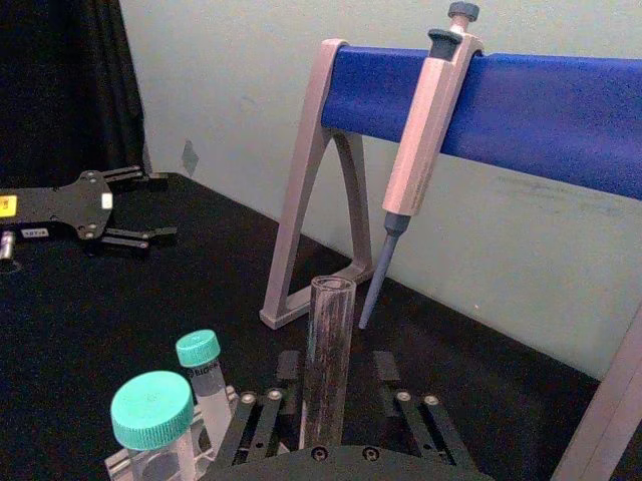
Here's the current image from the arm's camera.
Between the test tube at (x=329, y=361) and pixel (x=628, y=170), the lens is nearest to the test tube at (x=329, y=361).
In terms of distance to the camera, between pixel (x=114, y=418) and pixel (x=250, y=174) the larger belongs to pixel (x=250, y=174).
Of pixel (x=556, y=319) and pixel (x=320, y=258), the lower depth value goes to pixel (x=556, y=319).
The z-distance from the camera to pixel (x=232, y=118) is 0.661 m.
In this image, the depth of pixel (x=513, y=363) is roughly 0.374 m.
The vector from the test tube at (x=329, y=361) to pixel (x=232, y=118) has a length of 0.595 m.
